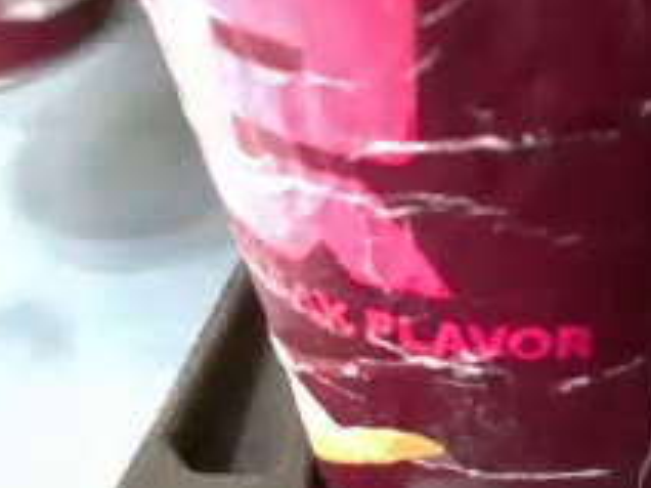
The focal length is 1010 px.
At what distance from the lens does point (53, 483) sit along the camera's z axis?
230 mm

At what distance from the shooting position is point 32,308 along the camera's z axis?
261 millimetres

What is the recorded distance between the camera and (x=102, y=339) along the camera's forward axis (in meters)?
0.252

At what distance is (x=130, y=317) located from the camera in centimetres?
25.5

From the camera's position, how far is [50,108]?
308mm

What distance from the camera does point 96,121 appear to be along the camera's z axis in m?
0.302

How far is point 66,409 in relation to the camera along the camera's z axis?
9.49 inches

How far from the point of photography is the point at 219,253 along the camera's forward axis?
26.3 cm
